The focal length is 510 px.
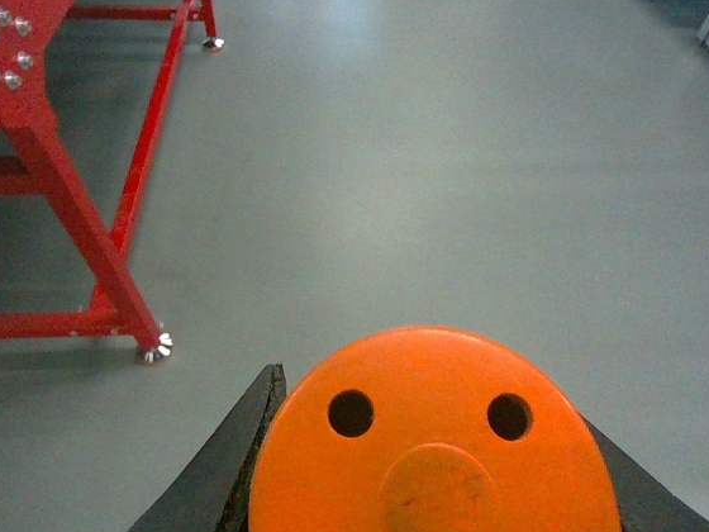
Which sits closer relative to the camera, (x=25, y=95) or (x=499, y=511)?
(x=499, y=511)

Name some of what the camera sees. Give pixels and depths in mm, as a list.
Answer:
- orange cap [437, 456]: 63 mm

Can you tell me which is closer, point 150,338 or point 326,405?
point 326,405

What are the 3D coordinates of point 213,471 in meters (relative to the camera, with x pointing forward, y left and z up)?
(0.069, 0.019, -0.028)

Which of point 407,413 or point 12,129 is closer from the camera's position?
point 407,413

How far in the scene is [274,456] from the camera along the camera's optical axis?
0.216ft

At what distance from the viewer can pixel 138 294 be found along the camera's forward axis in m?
1.000

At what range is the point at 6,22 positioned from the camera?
548 millimetres

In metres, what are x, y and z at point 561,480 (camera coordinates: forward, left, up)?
(0.065, -0.026, -0.028)

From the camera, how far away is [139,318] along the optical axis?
40.13 inches

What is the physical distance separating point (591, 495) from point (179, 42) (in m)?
1.999

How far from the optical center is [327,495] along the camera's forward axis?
6.2cm

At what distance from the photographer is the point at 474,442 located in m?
0.065

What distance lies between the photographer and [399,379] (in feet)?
0.220

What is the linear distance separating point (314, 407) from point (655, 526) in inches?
1.78

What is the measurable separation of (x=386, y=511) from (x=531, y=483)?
19 mm

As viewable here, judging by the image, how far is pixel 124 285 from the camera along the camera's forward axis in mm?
935
